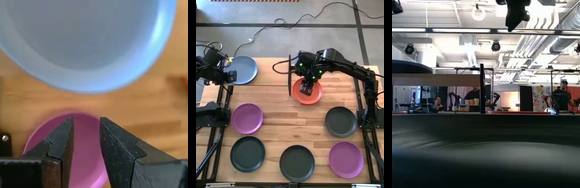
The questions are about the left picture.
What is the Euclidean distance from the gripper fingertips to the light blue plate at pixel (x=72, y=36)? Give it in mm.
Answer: Looks like 118 millimeters.
